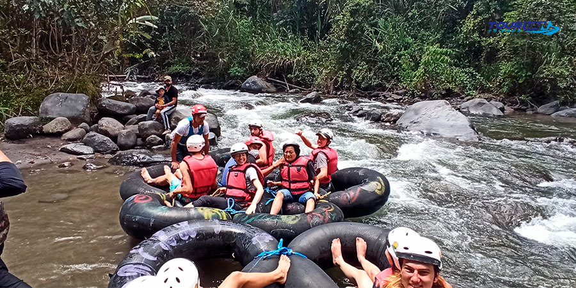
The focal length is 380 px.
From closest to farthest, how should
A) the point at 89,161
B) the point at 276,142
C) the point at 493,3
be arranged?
the point at 89,161
the point at 276,142
the point at 493,3

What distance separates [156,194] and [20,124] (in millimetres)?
4888

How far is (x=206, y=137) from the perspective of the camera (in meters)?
5.45

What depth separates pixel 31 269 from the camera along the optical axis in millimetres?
3498

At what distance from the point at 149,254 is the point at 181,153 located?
2589 mm

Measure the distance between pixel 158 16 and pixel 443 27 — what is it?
13.6 metres

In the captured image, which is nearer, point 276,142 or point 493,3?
point 276,142

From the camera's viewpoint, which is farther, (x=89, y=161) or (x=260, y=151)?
(x=89, y=161)

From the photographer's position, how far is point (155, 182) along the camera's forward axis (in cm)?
494

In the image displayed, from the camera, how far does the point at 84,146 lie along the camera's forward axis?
23.6 ft

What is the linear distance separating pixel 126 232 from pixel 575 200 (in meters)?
6.04

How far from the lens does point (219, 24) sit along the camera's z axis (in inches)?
751

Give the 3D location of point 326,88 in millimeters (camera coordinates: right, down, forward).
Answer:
(1685, -2437, 16609)

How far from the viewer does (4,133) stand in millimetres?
7367

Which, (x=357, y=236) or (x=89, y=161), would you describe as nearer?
(x=357, y=236)

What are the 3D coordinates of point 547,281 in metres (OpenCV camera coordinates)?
(2.47, 1.31, 3.64)

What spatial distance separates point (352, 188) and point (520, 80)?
433 inches

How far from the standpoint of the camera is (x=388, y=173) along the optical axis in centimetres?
663

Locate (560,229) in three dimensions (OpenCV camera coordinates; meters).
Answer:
(3.32, 1.04, 4.65)

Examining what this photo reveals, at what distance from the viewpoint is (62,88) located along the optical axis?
8.66 m

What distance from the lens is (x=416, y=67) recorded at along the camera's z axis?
15.3m

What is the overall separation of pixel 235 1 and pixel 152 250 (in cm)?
1996

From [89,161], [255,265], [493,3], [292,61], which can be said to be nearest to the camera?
[255,265]
